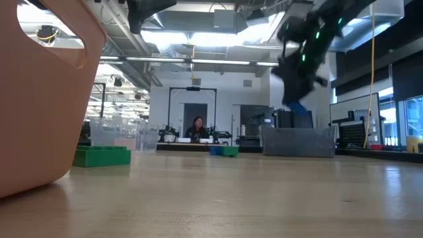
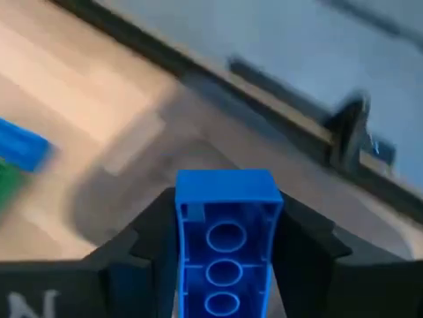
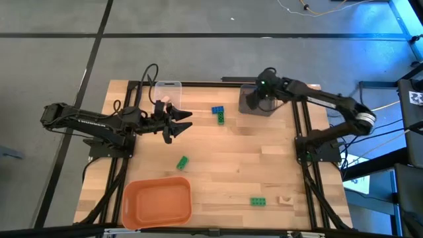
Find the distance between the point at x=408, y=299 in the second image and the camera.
4 centimetres

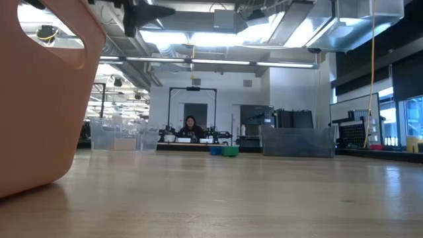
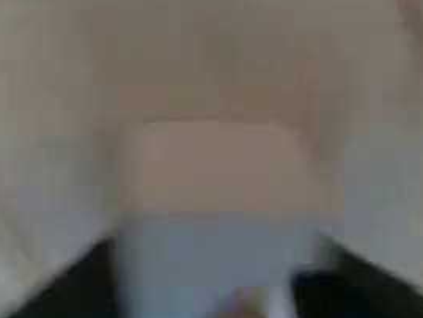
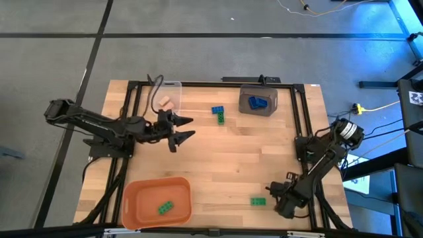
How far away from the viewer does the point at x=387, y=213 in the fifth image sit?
10 centimetres

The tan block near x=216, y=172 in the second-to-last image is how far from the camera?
8 centimetres

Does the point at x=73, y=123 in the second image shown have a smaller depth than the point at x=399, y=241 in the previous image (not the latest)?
no

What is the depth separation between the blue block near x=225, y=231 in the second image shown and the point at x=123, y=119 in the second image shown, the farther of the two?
17 centimetres

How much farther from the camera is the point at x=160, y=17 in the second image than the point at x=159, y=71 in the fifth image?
22 centimetres

